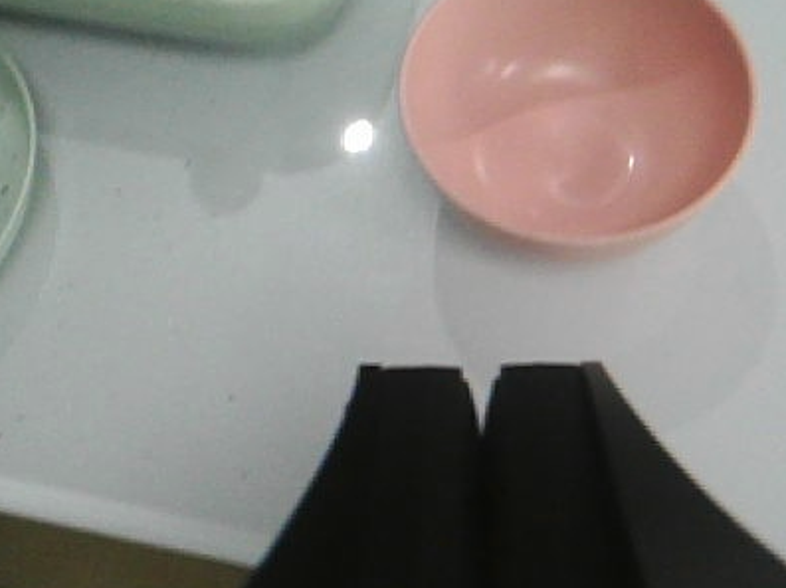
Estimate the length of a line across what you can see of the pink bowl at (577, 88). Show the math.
Real size ~ 13.3 cm
Edge pixels: (400, 98), (753, 98)
Apparent size = 753 - 400 = 353 px
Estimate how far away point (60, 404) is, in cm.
36.9
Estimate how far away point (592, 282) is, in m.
0.391
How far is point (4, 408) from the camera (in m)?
0.368
